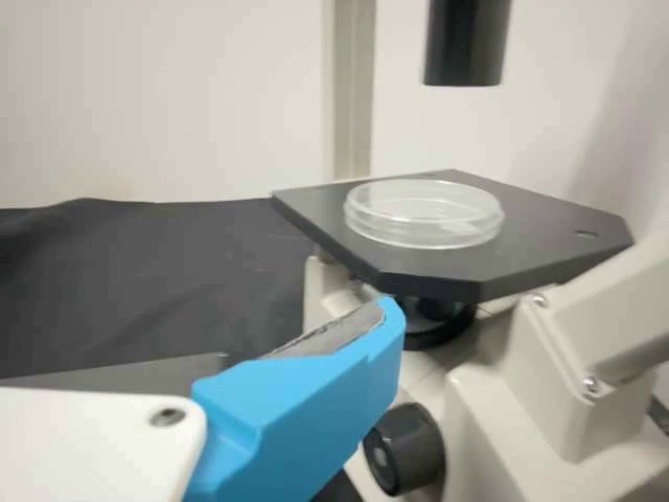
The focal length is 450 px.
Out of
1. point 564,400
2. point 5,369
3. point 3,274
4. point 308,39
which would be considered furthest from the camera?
point 308,39

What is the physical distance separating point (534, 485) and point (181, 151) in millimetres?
969

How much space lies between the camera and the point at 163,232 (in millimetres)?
841

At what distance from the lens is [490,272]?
0.206m

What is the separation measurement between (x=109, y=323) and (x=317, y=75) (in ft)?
2.197

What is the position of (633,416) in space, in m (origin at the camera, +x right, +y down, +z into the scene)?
(0.132, 0.074, 0.204)

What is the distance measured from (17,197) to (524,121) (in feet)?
3.409

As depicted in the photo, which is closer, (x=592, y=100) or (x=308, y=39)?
(x=592, y=100)

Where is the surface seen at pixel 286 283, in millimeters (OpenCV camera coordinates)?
(-68, 48, 639)

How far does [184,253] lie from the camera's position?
0.746 metres

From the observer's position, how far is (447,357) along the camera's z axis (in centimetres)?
26.7

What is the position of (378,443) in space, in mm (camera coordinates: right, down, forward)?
(23, 103, 242)

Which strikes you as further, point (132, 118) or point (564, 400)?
point (132, 118)

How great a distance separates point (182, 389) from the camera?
0.224 metres

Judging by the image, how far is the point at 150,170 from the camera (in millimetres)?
1018

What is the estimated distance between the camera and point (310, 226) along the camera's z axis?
272 mm

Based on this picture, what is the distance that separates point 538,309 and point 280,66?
88.7cm

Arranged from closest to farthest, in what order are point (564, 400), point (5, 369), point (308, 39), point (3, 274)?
point (564, 400)
point (5, 369)
point (3, 274)
point (308, 39)

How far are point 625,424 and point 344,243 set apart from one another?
15.1cm

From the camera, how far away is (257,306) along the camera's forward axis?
57.7 cm

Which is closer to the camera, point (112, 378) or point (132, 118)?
point (112, 378)

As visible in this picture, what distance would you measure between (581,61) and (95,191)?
0.962m

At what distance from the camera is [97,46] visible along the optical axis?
916 millimetres
